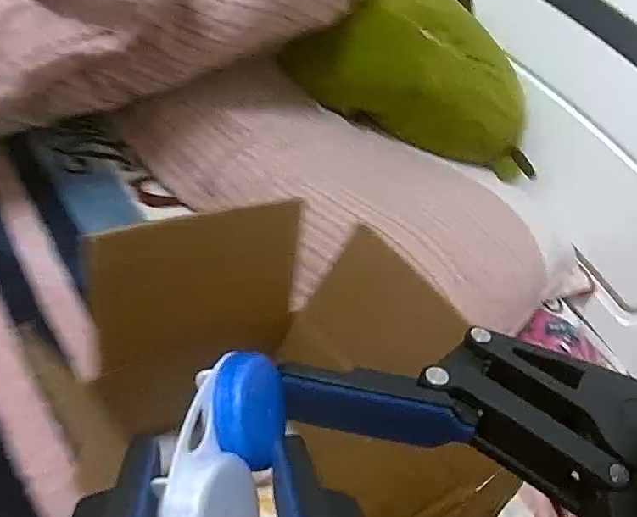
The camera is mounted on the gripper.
In the actual world, the spot at (x=366, y=236) is how far from the open cardboard box at (x=202, y=285)? Reply in plain English.
Answer: The distance is about 9.1 cm.
How far from the camera would you say the green plush toy at (x=421, y=74) is? Reply in plain English.
Answer: Close to 58.5 cm.
Find which of the spot at (x=343, y=7) and the open cardboard box at (x=202, y=285) lies farther from the camera. Reply in plain English.
Answer: The spot at (x=343, y=7) is more distant.
Estimate how far from the lens the spot at (x=596, y=479) is. Reply in plain English.
Answer: The spot at (x=596, y=479) sits about 11.3 cm away.
How much depth separates the spot at (x=366, y=236) from the spot at (x=426, y=170)? Reply in plain English.
Answer: About 31.1 cm further away.
What's the camera depth reading for the spot at (x=172, y=406)? Reply in plain English.
Answer: I'd estimate 27.6 cm.
How far off is the spot at (x=153, y=241) from whoever took this picture? Reply in plain English.
Answer: That's 21.2 cm.
